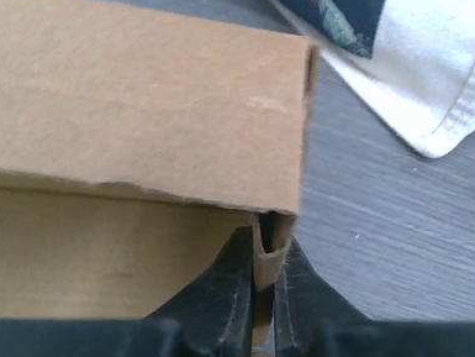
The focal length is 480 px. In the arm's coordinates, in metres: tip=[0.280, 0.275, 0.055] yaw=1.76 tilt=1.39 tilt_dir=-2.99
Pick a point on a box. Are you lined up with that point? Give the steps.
Box: pixel (77, 148)
Going straight down, the gripper lands at: (242, 284)
Error right in the picture ~ -0.045 m
Error up in the picture ~ -0.009 m (measured in the arm's xy plane; from this camera angle, the point appears above the landing spot)
Picture right, in the arm's axes = (cos(yaw), sin(yaw)) = (cos(1.76), sin(1.76)) = (-0.188, 0.982)
Picture up, in the arm's axes = (-sin(yaw), cos(yaw)) = (-0.982, -0.188)
Move = error right * picture right + error up * picture up = -0.045 * (-0.188, 0.982) + (-0.009) * (-0.982, -0.188) = (0.017, -0.042) m
Target = tip + move = (0.280, 0.275) + (0.017, -0.042) = (0.297, 0.233) m
Length of the move = sqrt(0.017**2 + (-0.042)**2) = 0.045 m
Lined up (within 0.02 m)? 0.045 >= 0.02, so no
